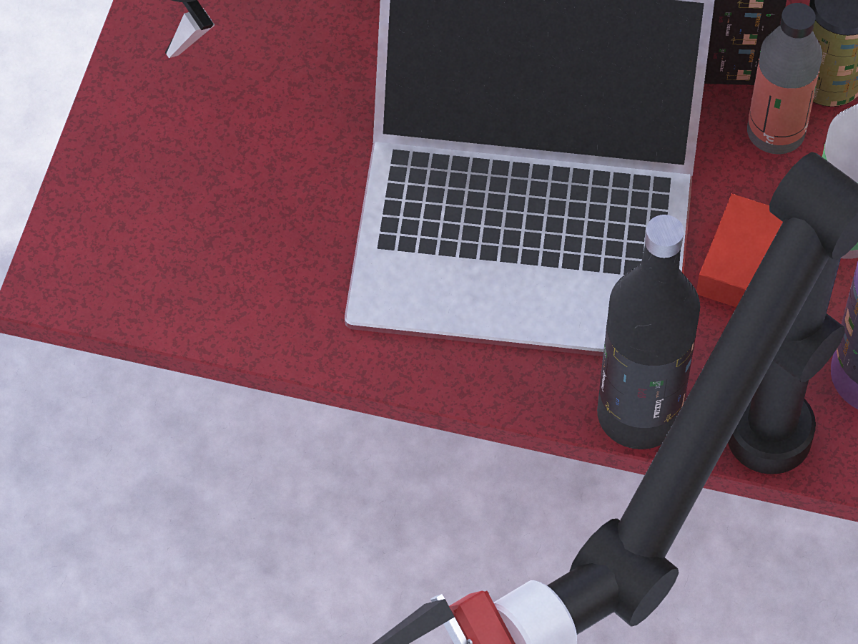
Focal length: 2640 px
i need the depth for the bottle at (648, 342)
Answer in a sentence. -> It's roughly 218cm from the lens.
i need the depth for the surface at (258, 522)
Answer in a sentence. -> It's roughly 326cm from the lens.
i need the depth for the laptop at (523, 163)
Answer in a sentence. -> It's roughly 248cm from the lens.
i need the depth for the surface at (79, 122)
Answer in a sentence. -> It's roughly 252cm from the lens.
i need the depth for the surface at (754, 345)
Answer in a sentence. -> It's roughly 201cm from the lens.
i need the depth for the surface at (601, 290)
Answer in a sentence. -> It's roughly 241cm from the lens.
Please report the distance between the lens and the surface at (507, 120). Tell me briefly. -> Roughly 247cm from the viewpoint.
What's the straight distance from the surface at (133, 209) over to the laptop at (523, 163)? Tell me briefly. -> Close to 37cm.
